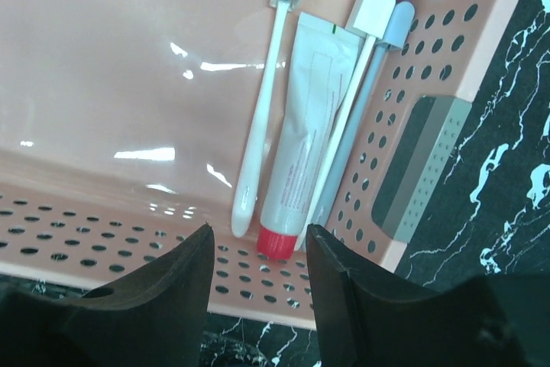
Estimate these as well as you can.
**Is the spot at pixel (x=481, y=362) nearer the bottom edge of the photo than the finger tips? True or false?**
True

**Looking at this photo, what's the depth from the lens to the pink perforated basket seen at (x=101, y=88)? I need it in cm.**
Around 21.5 cm

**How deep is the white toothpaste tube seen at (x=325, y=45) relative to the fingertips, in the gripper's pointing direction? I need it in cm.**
Around 12.3 cm

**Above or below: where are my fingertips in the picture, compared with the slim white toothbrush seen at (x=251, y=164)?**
Below

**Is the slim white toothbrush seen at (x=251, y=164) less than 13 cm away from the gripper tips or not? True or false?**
True

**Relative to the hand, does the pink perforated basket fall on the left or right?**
Left

